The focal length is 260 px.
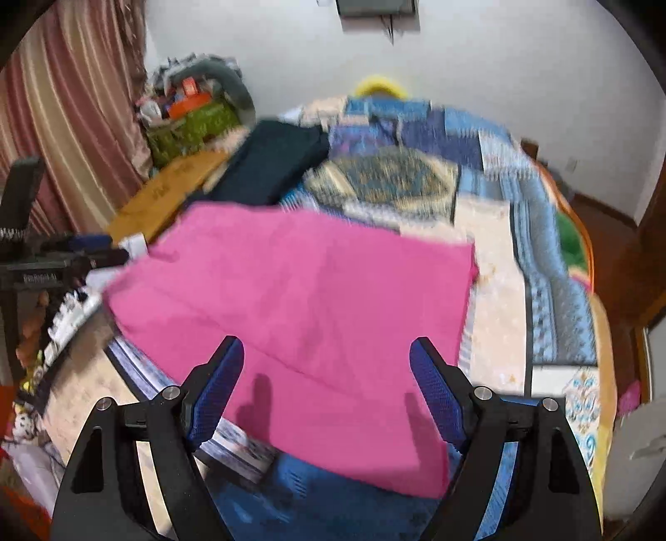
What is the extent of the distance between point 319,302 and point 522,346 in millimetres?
193

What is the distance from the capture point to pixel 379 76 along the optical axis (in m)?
1.097

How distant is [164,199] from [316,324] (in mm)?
740

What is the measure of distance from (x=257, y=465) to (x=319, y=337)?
9.5 centimetres

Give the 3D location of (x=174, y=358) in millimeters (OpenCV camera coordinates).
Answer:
(-100, 55, 144)

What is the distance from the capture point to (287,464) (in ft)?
0.383

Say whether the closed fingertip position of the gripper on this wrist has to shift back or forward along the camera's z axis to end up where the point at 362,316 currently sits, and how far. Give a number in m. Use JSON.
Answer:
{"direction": "forward", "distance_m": 0.065}

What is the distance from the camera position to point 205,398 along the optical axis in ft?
0.229

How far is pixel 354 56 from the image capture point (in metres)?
1.038

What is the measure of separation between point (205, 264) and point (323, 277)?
0.105 m

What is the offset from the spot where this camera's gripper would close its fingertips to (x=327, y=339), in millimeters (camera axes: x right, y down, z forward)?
(0, 7, 45)

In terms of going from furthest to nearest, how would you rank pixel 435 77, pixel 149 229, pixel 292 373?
1. pixel 435 77
2. pixel 149 229
3. pixel 292 373

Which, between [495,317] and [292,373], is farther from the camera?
[495,317]

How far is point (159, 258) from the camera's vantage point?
0.227 metres

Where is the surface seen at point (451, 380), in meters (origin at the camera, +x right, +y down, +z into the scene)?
(0.043, 0.036, 0.076)

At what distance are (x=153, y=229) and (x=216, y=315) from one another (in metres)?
0.572

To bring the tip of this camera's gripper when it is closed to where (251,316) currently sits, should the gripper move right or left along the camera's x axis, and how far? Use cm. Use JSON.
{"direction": "left", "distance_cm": 5.3}

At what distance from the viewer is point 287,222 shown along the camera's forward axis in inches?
10.21

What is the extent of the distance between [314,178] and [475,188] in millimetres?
274

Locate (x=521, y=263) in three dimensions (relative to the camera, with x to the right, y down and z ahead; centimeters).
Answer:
(24.6, -1.6, 25.4)

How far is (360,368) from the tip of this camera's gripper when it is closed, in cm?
4.8

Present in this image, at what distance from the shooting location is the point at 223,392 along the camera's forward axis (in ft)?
0.275

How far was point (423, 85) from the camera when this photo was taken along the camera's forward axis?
1.050 m

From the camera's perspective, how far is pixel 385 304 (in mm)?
206

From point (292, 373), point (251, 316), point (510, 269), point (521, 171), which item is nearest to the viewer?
point (292, 373)

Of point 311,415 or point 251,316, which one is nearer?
point 311,415

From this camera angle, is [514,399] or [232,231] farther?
[232,231]
